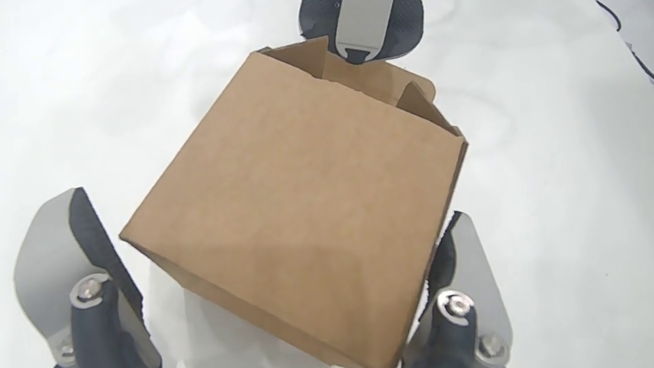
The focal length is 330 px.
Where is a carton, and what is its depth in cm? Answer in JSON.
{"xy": [301, 207], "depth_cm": 9.6}
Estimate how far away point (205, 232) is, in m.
0.091
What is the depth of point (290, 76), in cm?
11.4
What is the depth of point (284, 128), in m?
0.106
